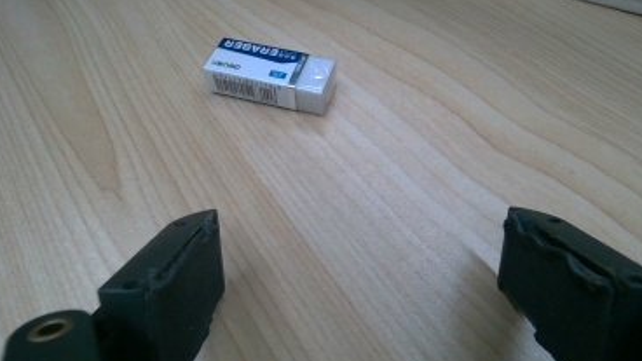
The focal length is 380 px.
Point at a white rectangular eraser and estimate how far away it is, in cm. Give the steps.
Location: (264, 74)
Endpoints: (206, 62), (333, 88)
Size in pixels = √((333 - 206)² + (88 - 62)²) = 130 px
Physical size ≈ 4.4 cm
Depth = focal length × physical size / size in pixels = 380 × 4.4 / 130 = 12.9 cm
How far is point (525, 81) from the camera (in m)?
0.141
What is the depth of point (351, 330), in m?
0.098
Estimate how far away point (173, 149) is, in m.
0.126
